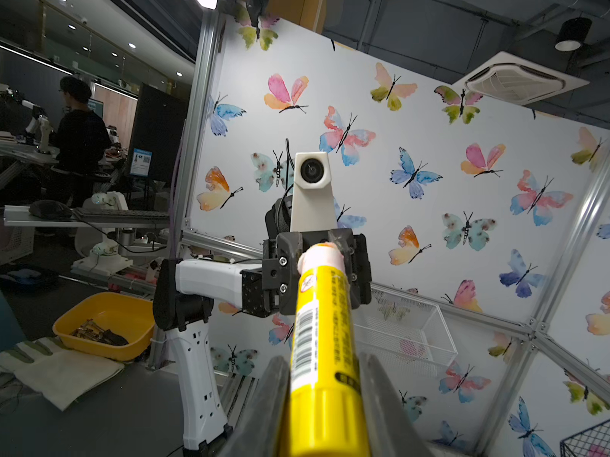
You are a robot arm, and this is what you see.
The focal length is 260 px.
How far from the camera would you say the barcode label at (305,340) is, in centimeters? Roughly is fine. 8 centimeters
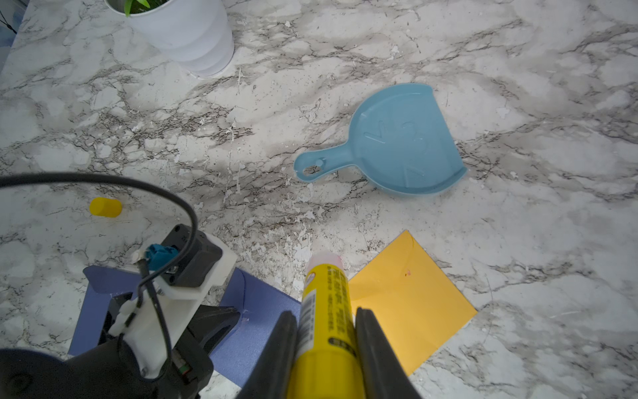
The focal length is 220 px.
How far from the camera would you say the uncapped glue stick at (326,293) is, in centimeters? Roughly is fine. 9 centimeters
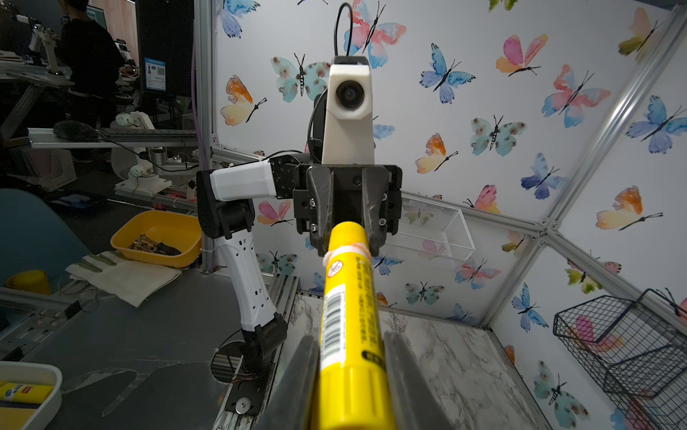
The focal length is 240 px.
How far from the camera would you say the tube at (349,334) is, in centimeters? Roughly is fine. 8 centimeters
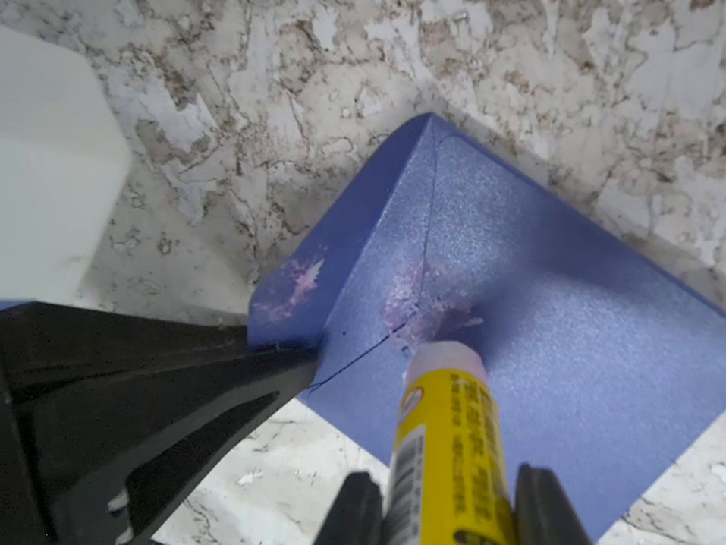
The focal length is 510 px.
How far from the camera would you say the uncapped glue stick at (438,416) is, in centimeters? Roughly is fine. 10 centimeters
